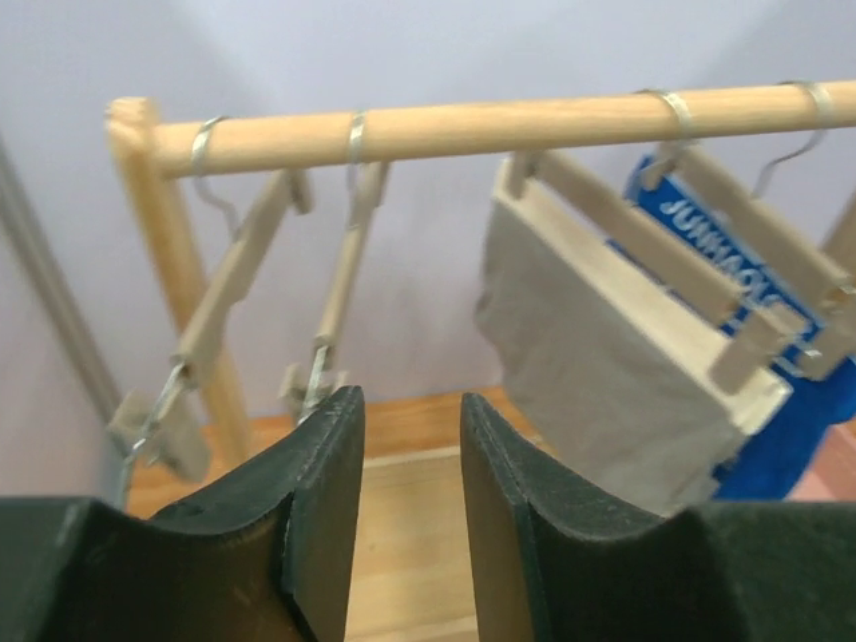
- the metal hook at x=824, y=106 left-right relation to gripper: right
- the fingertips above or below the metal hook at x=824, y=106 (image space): below
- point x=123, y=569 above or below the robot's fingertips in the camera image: below
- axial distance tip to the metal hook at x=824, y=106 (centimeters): 24.2
